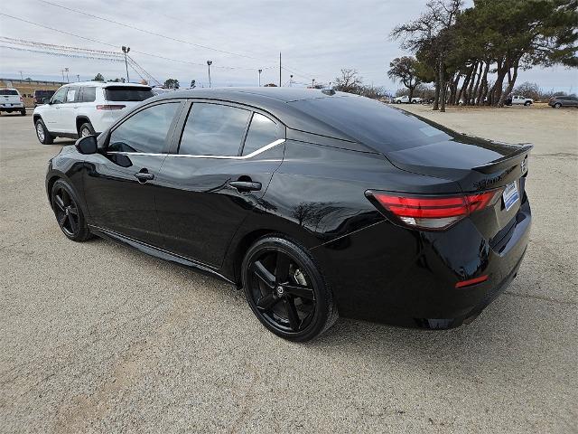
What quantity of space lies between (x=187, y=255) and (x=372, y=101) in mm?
1899

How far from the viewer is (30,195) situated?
6434 mm

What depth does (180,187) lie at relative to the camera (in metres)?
2.98

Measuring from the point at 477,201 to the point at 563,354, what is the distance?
1.24 m

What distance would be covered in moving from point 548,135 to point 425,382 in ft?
53.6

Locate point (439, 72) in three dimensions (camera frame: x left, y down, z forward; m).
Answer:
(-12.12, -11.61, 33.56)

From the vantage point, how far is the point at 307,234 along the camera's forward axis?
234 centimetres

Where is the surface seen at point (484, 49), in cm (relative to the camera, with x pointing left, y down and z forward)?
(-1679, -1439, 3575)

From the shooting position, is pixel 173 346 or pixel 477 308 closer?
pixel 477 308

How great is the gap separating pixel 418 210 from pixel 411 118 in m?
1.38

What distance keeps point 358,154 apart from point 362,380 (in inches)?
49.9

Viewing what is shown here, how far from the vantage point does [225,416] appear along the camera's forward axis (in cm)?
210

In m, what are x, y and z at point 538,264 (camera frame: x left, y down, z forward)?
(-2.25, 0.43, 3.75)

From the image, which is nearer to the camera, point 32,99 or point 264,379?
point 264,379

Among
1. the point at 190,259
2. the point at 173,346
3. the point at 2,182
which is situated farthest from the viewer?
the point at 2,182

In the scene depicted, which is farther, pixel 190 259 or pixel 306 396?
pixel 190 259

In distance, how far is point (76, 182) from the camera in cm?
402

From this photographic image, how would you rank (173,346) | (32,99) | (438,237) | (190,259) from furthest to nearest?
(32,99), (190,259), (173,346), (438,237)

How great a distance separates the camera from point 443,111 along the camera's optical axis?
33.1 meters

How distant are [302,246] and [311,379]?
750mm

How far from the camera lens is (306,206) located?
233 centimetres

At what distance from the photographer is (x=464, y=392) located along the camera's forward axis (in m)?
2.23

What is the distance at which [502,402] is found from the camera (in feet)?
7.06
